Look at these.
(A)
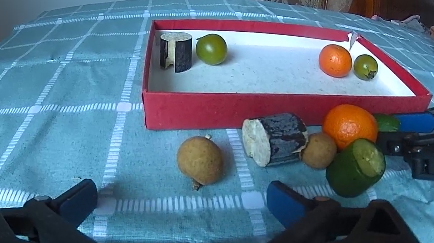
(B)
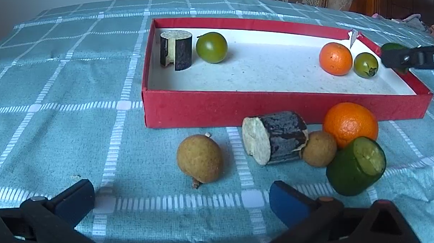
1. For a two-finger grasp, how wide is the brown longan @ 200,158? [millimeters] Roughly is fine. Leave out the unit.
26
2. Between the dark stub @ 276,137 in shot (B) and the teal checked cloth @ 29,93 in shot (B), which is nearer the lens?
dark stub
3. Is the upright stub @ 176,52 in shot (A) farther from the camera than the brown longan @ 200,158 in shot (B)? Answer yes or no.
Yes
